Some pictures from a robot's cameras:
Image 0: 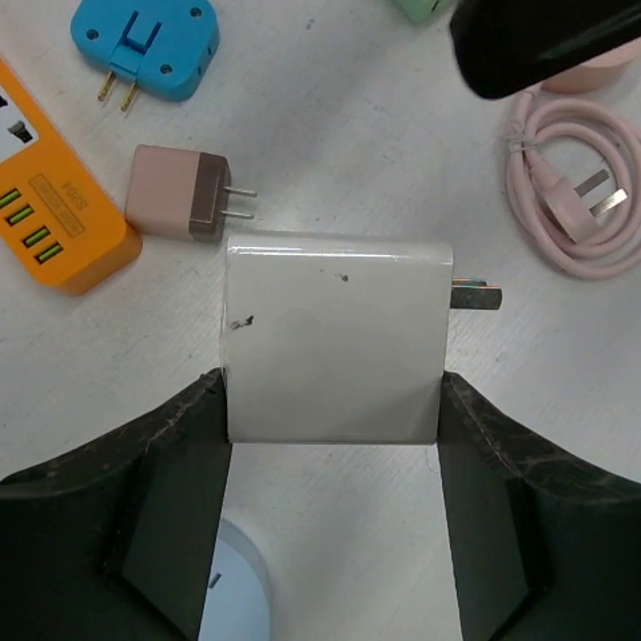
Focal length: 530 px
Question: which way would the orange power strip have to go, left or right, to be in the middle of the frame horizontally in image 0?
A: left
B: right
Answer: B: right

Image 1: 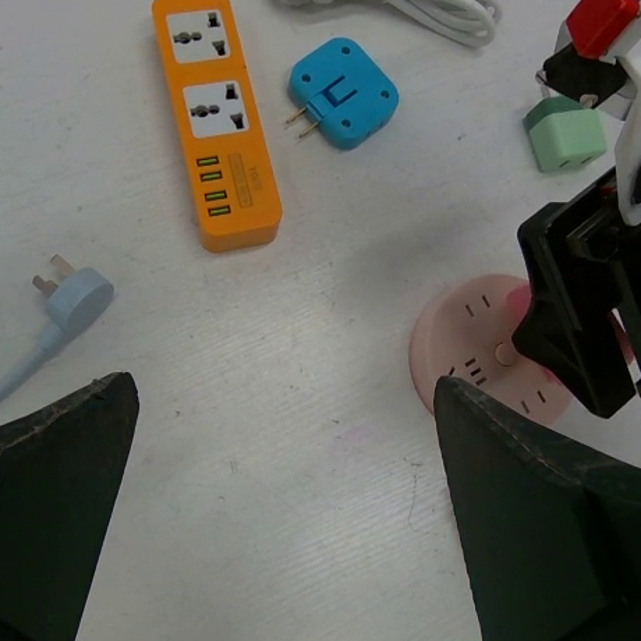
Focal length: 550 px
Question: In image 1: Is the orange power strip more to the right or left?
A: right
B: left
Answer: B: left

